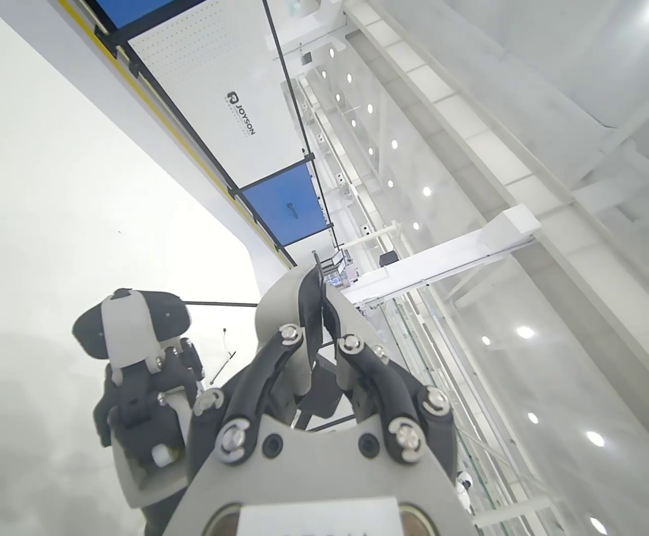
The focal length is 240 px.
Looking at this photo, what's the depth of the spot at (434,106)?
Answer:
Approximately 334cm
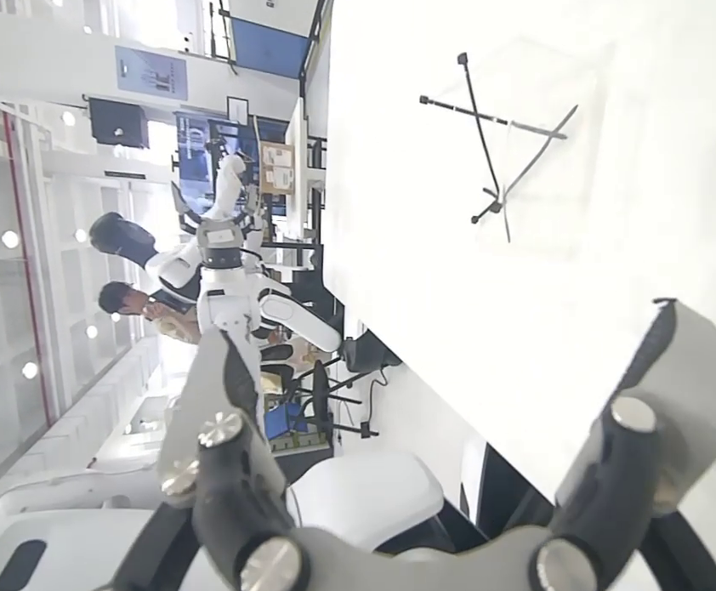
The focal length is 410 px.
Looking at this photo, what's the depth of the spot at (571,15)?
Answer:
Approximately 18cm
